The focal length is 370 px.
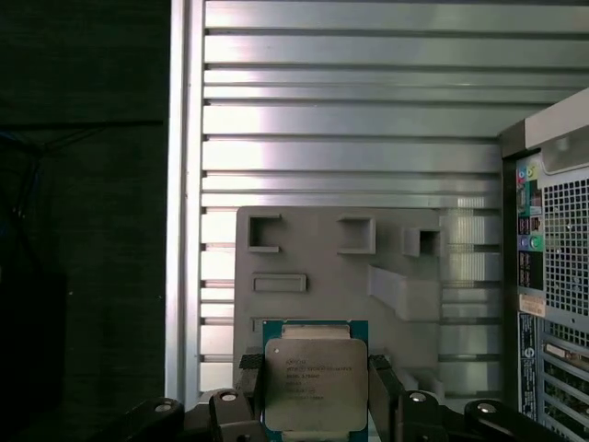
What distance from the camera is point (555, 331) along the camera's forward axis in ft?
1.094

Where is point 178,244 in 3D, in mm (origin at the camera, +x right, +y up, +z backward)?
(-123, -21, -393)

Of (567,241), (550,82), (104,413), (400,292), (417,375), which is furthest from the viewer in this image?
(104,413)

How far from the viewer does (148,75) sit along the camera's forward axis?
4.063 feet

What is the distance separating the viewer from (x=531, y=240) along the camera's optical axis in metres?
0.359

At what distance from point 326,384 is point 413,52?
15.04 inches

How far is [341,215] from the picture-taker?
36.2 centimetres

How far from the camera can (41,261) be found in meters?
1.210

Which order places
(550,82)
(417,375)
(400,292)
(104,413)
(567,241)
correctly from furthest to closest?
(104,413), (550,82), (417,375), (567,241), (400,292)

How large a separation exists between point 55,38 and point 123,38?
0.238 meters

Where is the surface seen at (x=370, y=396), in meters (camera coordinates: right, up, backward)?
(0.031, -0.068, -0.144)

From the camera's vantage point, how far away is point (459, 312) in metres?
0.395

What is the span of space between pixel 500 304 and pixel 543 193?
0.418 feet

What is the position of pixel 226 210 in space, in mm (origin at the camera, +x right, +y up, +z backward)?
(-72, 16, -401)

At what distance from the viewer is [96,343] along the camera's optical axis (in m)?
1.195

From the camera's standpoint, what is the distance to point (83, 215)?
121.9 centimetres

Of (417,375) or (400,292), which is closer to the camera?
(400,292)

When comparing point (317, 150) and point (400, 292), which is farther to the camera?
point (317, 150)

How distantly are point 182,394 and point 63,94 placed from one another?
1249 mm

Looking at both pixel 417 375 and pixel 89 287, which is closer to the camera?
pixel 417 375

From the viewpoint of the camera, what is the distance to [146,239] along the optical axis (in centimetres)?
121.6

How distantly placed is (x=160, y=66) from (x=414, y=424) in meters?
1.375

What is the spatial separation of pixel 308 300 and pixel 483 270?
0.636 feet
